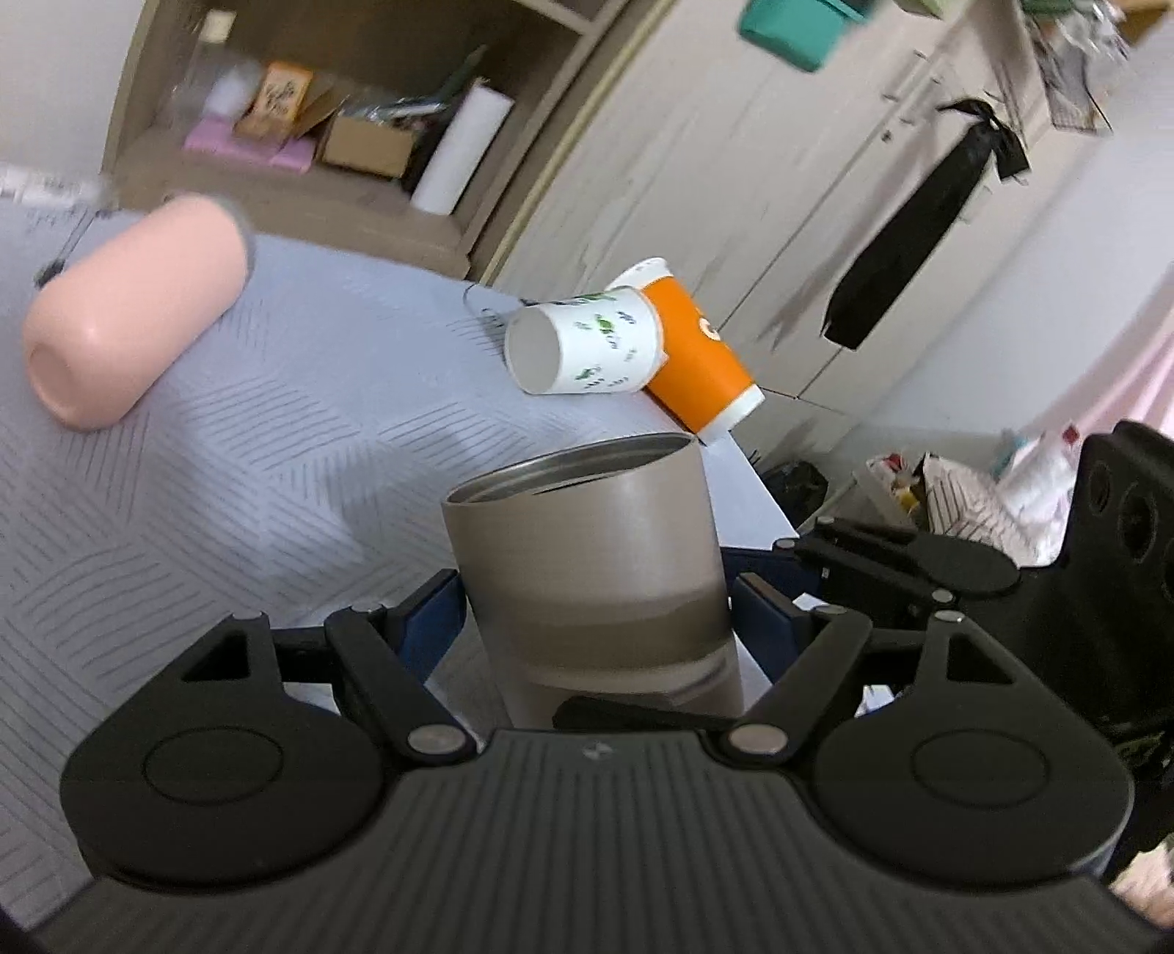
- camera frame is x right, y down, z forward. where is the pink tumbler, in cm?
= (-16.1, -5.9, 13.8)
